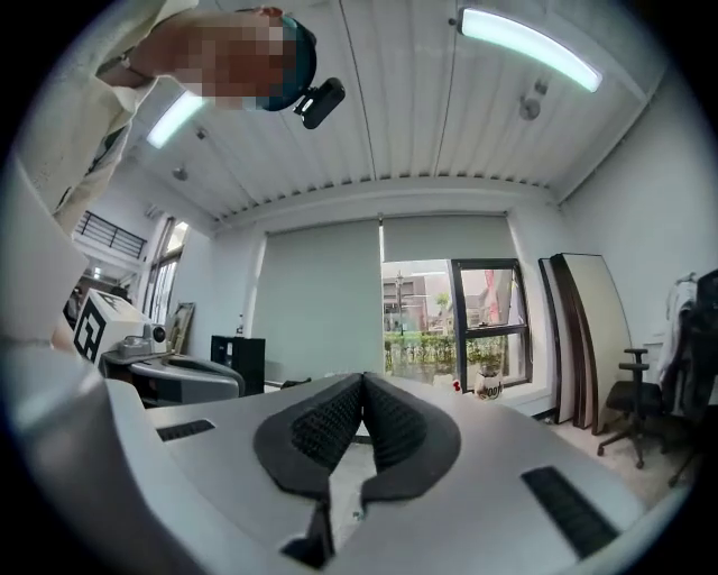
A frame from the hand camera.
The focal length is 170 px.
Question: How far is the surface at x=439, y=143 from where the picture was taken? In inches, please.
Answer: It's about 59.7 in away.

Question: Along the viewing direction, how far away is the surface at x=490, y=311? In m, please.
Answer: 1.897 m from the camera.

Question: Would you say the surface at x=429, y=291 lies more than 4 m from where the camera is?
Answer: No

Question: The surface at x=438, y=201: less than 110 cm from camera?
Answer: No

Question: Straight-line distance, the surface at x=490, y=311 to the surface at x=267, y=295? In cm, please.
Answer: approx 308.2 cm

